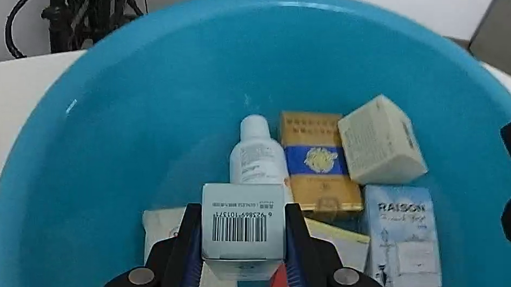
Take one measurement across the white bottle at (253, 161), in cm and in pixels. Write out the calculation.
Physical span ~ 3.7 cm
Edge pixels: (229, 165), (284, 156)
Apparent span = sqrt((284 - 229)**2 + (165 - 156)**2) = 56 px
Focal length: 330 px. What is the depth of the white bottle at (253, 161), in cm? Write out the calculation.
Distance = focal length * physical span / apparent span = 330 * 3.7 / 56 = 21.8 cm
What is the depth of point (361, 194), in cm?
22.9
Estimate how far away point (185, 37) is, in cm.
21.0
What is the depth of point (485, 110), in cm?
20.6
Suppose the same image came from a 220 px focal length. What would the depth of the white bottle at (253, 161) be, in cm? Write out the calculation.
Distance = focal length * physical span / apparent span = 220 * 3.7 / 56 = 14.5 cm
